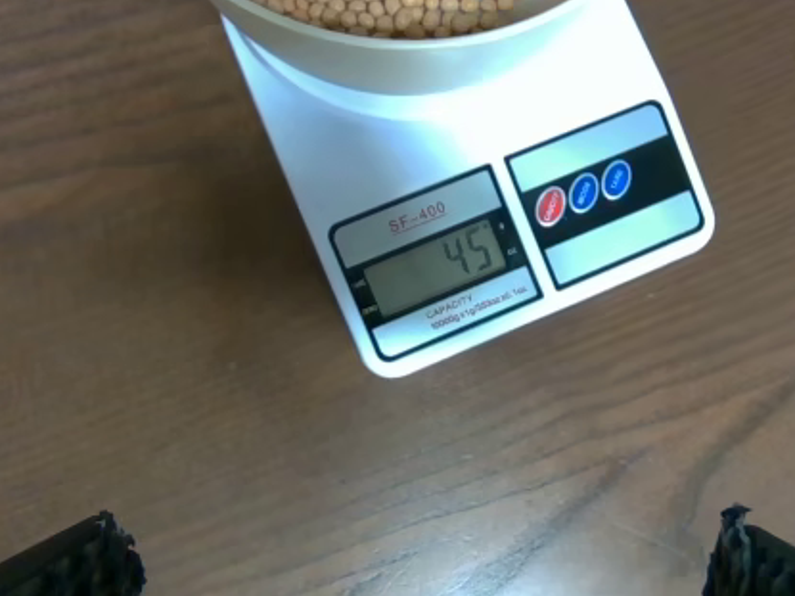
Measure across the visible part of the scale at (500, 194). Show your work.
Actual size ≈ 15.0 cm
Edges: (297, 206), (651, 59)
Apparent size = √((651 - 297)² + (206 - 59)²) = 383 px
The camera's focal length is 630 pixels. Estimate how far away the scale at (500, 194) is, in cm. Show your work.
Distance from the camera = focal length · actual size / apparent size = 630 · 15.0 / 383 = 24.7 cm
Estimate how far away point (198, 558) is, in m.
0.237
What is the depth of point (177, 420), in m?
0.241
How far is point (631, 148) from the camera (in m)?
0.242
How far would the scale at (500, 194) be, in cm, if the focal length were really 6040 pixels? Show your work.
Distance from the camera = focal length · actual size / apparent size = 6040 · 15.0 / 383 = 236.6 cm
